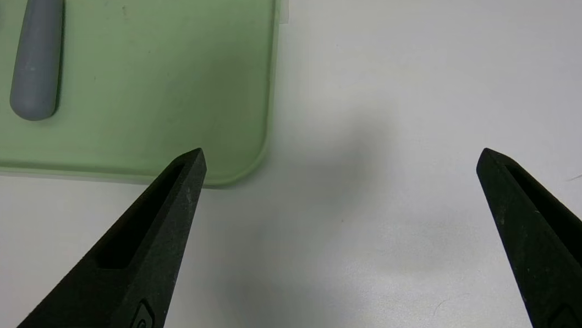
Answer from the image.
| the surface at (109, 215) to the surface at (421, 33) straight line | 23.9 cm |
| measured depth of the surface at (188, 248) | 23.5 cm |
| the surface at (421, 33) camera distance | 23.3 cm |
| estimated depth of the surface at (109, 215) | 24.2 cm |
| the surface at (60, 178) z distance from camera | 24.8 cm |
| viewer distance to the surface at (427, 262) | 21.9 cm |
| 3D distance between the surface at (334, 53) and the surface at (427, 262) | 14.8 cm |
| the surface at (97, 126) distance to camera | 24.6 cm |
